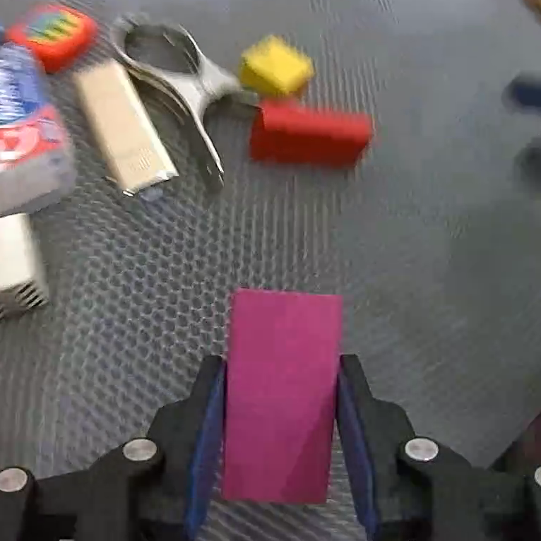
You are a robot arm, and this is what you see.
When you look at this picture and think about how far things are from the camera, which would you say is nearer, the red rectangular block near 287,131 or the white block near 1,277?
[1] the white block
[2] the red rectangular block
Answer: 1
Camera distance of the magenta rectangular block near 284,342?
[1] 8.3 centimeters
[2] 11.6 centimeters
[3] 16.2 centimeters
Answer: 2
If you measured the red rectangular block near 287,131 with a tape, what would you get along its longest side?
[1] 6.9 centimeters
[2] 4.2 centimeters
Answer: 1
Estimate how far the red rectangular block near 287,131 lies from the magenta rectangular block near 284,342 in the physical scene.
[1] 6.9 centimeters
[2] 31.9 centimeters
[3] 14.9 centimeters
[4] 68.5 centimeters
Answer: 3
